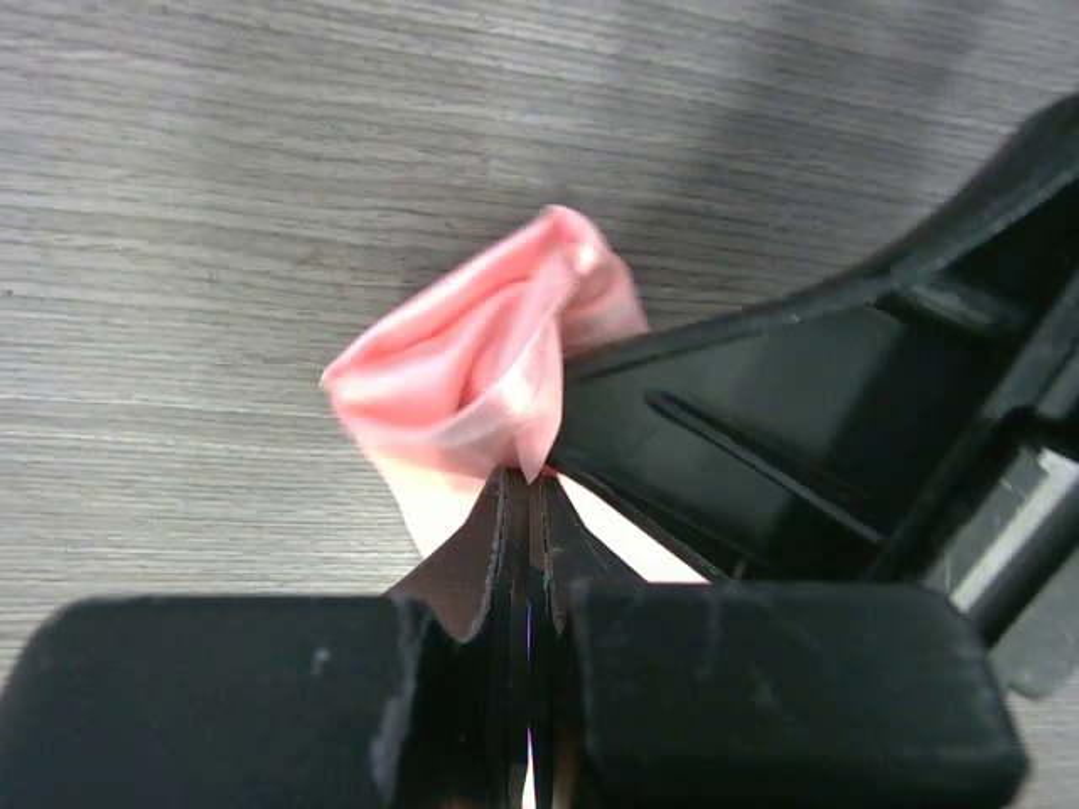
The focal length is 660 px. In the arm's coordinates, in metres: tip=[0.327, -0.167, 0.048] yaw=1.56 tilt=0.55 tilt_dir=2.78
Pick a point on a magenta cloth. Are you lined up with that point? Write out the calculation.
Magenta cloth: at (444, 391)
Going straight down, the gripper lands at: (500, 428)
Error right in the picture ~ -0.017 m
Error up in the picture ~ 0.022 m
Picture right, in the arm's axes = (cos(yaw), sin(yaw)) = (cos(1.56), sin(1.56)) = (0.011, 1.000)
Picture up, in the arm's axes = (-sin(yaw), cos(yaw)) = (-1.000, 0.011)
Move = error right * picture right + error up * picture up = -0.017 * (0.011, 1.000) + 0.022 * (-1.000, 0.011) = (-0.022, -0.017) m
Goal = tip + move = (0.327, -0.167) + (-0.022, -0.017) = (0.305, -0.184) m
Distance to move = sqrt((-0.022)**2 + (-0.017)**2) = 0.028 m
Lined up (within 0.02 m)? 0.028 >= 0.02, so no
